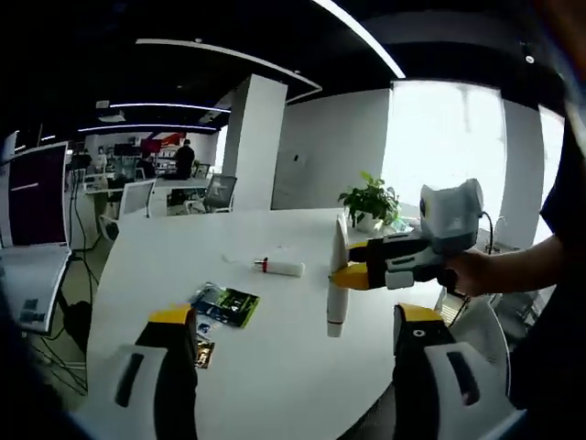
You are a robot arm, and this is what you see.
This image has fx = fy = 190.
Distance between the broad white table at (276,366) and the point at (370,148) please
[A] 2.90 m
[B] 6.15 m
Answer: [A] 2.90 m
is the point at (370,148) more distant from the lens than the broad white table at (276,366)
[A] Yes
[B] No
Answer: [A] Yes
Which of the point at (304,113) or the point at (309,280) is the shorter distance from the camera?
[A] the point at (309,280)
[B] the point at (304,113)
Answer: [A] the point at (309,280)
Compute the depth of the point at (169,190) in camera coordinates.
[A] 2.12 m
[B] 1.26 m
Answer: [A] 2.12 m
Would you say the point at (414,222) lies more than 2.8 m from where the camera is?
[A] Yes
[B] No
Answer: [B] No
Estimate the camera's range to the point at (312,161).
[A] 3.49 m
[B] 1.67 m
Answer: [A] 3.49 m
